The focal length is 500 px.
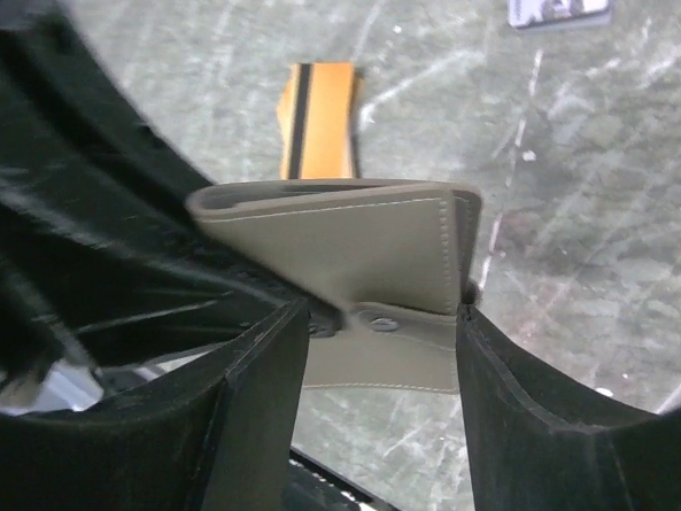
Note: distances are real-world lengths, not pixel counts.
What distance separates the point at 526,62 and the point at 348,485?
0.317 meters

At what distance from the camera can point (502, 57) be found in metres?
0.291

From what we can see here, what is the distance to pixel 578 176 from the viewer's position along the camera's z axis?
0.269 metres

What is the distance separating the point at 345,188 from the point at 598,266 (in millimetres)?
193

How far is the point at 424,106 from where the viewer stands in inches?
12.73

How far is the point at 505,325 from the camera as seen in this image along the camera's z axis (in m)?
0.297

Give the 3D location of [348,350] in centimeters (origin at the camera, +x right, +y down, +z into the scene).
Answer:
(0.4, 3.5, 18.6)

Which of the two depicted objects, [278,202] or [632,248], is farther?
[632,248]

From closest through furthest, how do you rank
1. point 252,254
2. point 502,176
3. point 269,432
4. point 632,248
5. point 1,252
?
point 269,432
point 1,252
point 252,254
point 632,248
point 502,176

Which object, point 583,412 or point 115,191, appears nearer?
point 583,412

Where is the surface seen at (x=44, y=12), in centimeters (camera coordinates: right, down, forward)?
(-7.0, -5.8, 12.6)

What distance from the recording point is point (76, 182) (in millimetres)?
127

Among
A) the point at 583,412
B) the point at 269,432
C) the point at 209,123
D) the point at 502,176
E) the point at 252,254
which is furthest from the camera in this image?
the point at 209,123

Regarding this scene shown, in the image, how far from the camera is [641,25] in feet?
0.809

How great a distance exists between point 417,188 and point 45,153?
88 millimetres

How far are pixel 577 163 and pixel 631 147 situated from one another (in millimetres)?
29

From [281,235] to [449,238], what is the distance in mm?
48

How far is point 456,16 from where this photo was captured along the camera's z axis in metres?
0.308

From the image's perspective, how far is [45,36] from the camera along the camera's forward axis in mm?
126

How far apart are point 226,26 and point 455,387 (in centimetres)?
36.5

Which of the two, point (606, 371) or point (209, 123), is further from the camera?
point (209, 123)

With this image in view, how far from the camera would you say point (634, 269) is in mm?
254

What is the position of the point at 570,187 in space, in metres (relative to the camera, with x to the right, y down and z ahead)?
(0.132, -0.039, 0.272)
